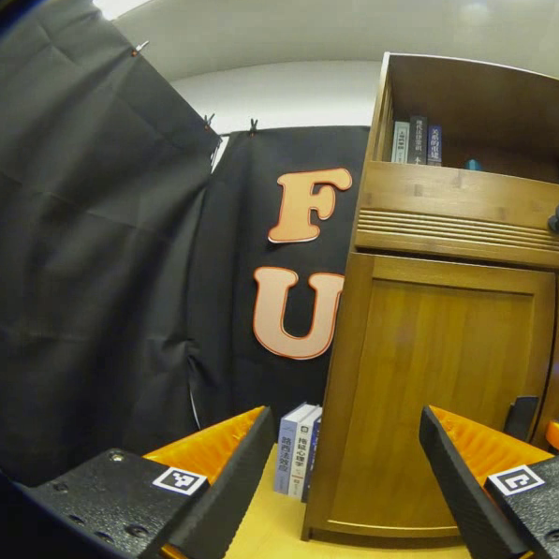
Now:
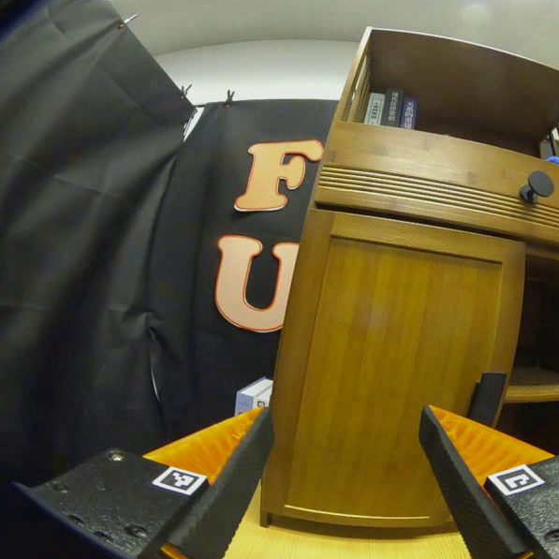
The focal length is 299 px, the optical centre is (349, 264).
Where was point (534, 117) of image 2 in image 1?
[555, 133]
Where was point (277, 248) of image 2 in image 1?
[313, 279]
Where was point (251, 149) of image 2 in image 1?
[280, 179]
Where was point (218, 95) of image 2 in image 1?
[242, 124]
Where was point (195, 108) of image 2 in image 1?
[220, 137]
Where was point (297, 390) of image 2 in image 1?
[344, 418]
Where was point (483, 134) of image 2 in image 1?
[506, 154]
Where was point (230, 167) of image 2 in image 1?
[261, 198]
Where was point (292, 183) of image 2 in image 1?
[323, 213]
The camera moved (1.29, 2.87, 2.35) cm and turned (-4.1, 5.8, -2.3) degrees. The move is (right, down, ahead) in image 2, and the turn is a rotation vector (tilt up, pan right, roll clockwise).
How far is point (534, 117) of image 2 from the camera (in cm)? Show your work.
In image 1: (555, 133)
Lens distortion: too large to triangulate
Depth by eye ≈ 65.9 cm
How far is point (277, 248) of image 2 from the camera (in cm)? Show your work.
In image 1: (313, 279)
Lens distortion: small
With the camera's turn undone = (313, 279) rotated by (4.1, -5.8, 2.3) degrees = (282, 256)
Parallax in y = 256 − 248 = 8 px, too small to triangulate
Depth by eye ≈ 91.6 cm
